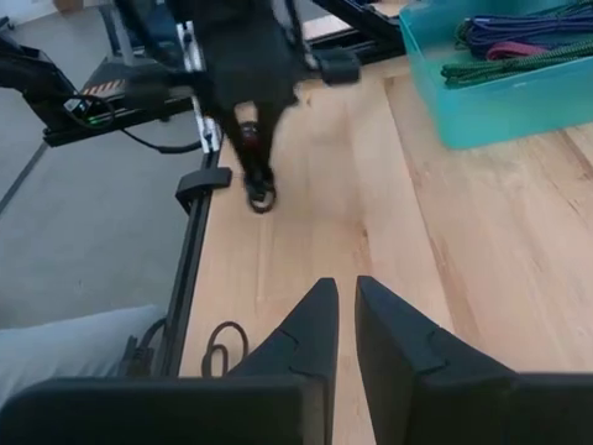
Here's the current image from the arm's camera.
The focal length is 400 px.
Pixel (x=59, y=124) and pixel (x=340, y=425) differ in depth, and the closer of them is pixel (x=340, y=425).
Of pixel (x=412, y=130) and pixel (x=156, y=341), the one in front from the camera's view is pixel (x=156, y=341).
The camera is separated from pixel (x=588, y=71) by 30 cm.
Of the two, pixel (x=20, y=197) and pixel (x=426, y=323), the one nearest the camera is pixel (x=426, y=323).
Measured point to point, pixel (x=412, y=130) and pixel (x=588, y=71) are 15 cm apart.
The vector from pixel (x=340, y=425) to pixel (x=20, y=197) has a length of 242 cm.
